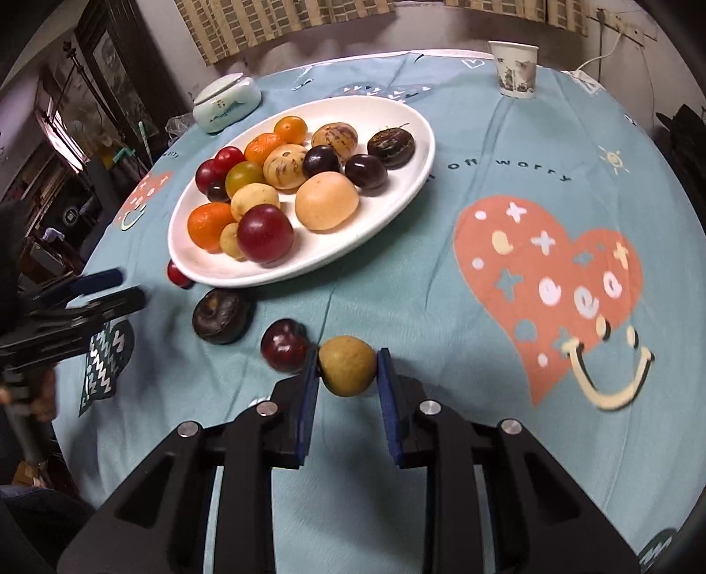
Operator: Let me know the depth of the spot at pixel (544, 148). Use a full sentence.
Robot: The spot at pixel (544, 148) appears at a camera distance of 18.7 cm.
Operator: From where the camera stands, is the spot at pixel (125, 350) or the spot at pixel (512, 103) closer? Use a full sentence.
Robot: Weighing the spot at pixel (125, 350) against the spot at pixel (512, 103) for camera distance, the nearer is the spot at pixel (125, 350).
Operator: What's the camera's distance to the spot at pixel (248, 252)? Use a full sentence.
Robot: The camera is separated from the spot at pixel (248, 252) by 16.9 cm.
